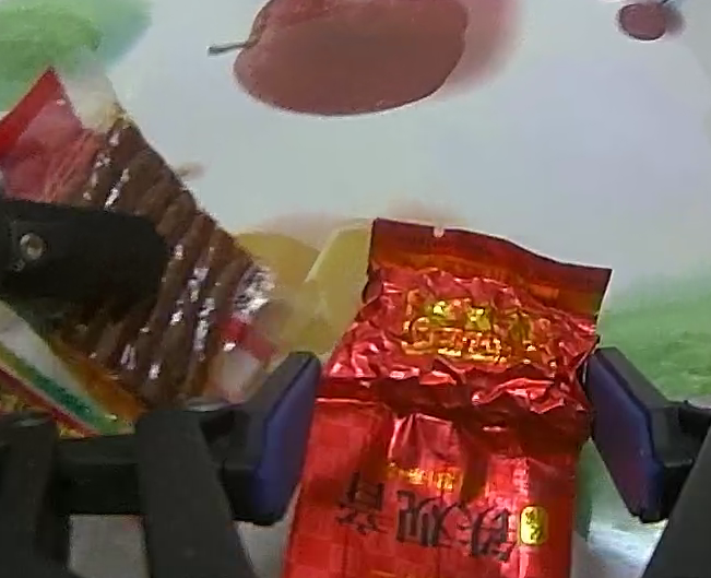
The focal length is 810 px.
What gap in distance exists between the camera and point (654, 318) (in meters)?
0.202

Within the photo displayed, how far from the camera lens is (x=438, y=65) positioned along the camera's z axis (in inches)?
10.54

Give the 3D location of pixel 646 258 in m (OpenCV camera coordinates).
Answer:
(0.079, -0.007, 0.213)

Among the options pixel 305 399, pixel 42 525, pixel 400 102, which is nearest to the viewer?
pixel 42 525

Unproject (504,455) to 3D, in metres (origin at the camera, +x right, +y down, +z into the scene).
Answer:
(0.025, 0.030, 0.140)

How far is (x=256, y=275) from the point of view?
7.99 inches

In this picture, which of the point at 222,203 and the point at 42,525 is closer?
the point at 42,525

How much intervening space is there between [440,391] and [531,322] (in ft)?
0.076

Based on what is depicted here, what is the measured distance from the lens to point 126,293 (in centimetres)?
16.2

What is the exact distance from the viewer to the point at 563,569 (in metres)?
0.129

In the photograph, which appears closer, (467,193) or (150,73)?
(467,193)

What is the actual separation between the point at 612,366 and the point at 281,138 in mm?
157

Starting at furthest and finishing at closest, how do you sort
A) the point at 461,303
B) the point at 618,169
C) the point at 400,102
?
the point at 400,102
the point at 618,169
the point at 461,303

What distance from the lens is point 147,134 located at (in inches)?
10.38

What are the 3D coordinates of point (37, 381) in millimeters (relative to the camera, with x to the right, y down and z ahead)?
(-68, 21, 164)

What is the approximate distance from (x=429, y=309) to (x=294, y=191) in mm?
102

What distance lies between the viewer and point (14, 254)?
125 millimetres

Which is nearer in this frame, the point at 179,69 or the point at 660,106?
the point at 660,106

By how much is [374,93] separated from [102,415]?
5.70 inches

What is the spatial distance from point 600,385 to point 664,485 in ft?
0.111

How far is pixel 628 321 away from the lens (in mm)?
204

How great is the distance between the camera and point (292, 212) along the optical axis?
238mm

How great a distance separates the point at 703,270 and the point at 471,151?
3.13 inches
